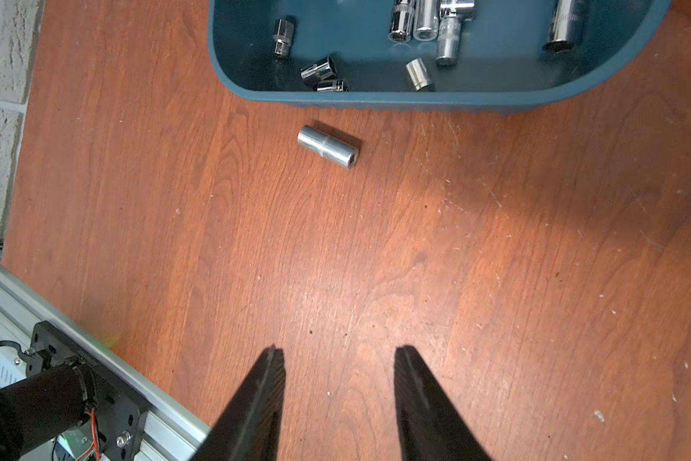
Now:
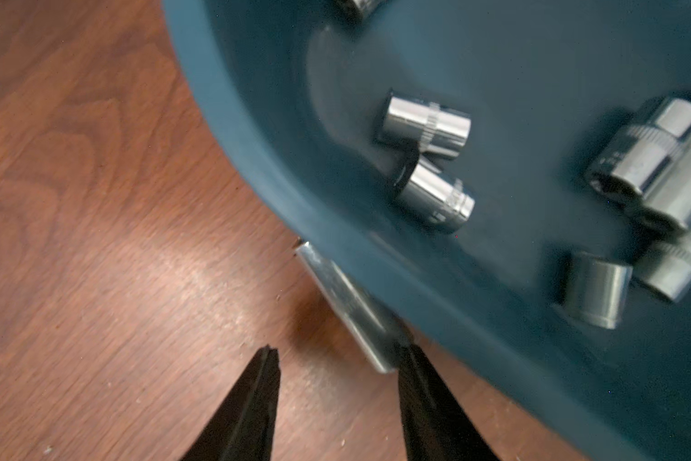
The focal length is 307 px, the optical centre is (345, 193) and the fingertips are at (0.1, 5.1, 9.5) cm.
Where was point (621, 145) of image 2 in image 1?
[395, 18]
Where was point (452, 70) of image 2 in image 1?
[325, 46]
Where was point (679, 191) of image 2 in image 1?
[421, 17]
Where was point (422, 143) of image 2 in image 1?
[319, 78]
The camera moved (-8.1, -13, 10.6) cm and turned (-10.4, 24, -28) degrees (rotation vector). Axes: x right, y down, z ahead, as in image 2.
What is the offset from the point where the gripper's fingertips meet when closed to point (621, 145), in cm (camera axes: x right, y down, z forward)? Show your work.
In image 1: (395, 18)
Lens distortion: small
Corrected for the turn = (395, 18) rotated by (10.4, -24, 28) degrees = (366, -36)
Disparity in x = 366 - 621 = -255 px
Pixels from centre = 366 - 345 = 21 px
Depth = (focal length * move right - pixels from centre * move ahead) / disparity = (307 * (-8.1) - 21 * 10.6) / (-255) = (-2486.7 - 222.6) / (-255) = -2709.3 / (-255) = 10.6 cm
Right of the camera ≈ 9.6 cm
Down from the camera ≈ -1.5 cm
Offset = (right, down, depth) - fingertips = (9.6, -1.5, 10.6) - (0.1, 5.1, 9.5) = (9.5, -6.6, 1.1) cm
Between the fingers? no
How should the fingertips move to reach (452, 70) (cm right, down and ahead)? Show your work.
In image 1: (325, 46)
Lens distortion: small
Corrected for the turn = (325, 46) rotated by (10.4, -24, 28) degrees = (285, -67)
Disparity in x = 285 - 452 = -167 px
Pixels from centre = 285 - 345 = -60 px
Depth = (focal length * move right - pixels from centre * move ahead) / disparity = (307 * (-8.1) - (-60) * 10.6) / (-167) = (-2486.7 - (-636)) / (-167) = -1850.7 / (-167) = 11.1 cm
Right of the camera ≈ 3.9 cm
Down from the camera ≈ -4.2 cm
Offset = (right, down, depth) - fingertips = (3.9, -4.2, 11.1) - (0.1, 5.1, 9.5) = (3.8, -9.3, 1.6) cm
Between the fingers? no
